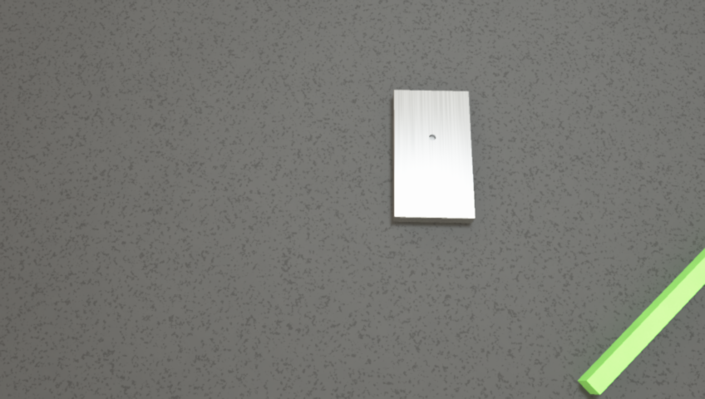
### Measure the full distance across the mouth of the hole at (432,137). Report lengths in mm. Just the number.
5

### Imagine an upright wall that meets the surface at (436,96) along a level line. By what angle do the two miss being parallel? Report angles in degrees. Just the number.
90

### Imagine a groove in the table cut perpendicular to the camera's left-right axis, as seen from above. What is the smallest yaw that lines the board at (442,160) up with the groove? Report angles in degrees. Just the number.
1

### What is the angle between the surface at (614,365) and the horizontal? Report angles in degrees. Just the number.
0

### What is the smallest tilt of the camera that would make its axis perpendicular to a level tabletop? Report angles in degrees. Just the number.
18

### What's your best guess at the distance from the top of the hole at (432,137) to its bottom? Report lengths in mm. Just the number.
4

